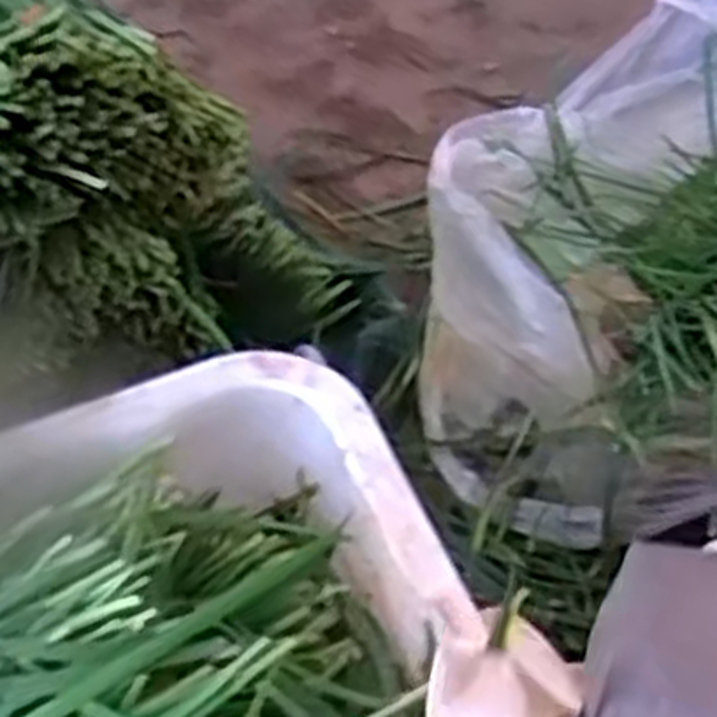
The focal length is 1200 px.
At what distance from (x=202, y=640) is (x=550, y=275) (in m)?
0.46

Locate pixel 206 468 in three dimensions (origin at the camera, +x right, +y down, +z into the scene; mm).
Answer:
(-83, 59, 685)

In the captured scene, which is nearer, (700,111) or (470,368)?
(470,368)

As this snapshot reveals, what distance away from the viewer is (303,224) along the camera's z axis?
3.934 ft

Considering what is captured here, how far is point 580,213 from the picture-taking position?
1.02 m

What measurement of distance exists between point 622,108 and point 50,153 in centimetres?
57.1

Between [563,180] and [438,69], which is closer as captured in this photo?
[563,180]

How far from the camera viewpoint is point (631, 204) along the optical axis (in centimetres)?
102.7

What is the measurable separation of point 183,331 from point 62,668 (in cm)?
43.3

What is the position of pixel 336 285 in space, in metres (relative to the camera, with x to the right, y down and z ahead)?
(-0.019, -0.065, 1.065)

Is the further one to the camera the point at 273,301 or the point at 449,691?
the point at 273,301

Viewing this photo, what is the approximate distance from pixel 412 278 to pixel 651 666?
84.1 cm

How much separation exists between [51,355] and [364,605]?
1.080 ft

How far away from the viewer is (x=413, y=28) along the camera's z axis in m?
1.41

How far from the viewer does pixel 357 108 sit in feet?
4.31

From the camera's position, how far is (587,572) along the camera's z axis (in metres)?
0.94

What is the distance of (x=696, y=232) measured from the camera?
3.368ft

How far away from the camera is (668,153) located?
40.35 inches

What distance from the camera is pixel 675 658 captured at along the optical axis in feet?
1.10

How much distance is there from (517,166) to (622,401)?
9.31 inches

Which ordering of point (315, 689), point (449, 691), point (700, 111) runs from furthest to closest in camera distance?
point (700, 111) → point (315, 689) → point (449, 691)

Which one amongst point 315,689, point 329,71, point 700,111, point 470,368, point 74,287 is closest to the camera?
point 315,689

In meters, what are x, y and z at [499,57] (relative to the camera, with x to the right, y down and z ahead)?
(0.162, -0.348, 1.361)
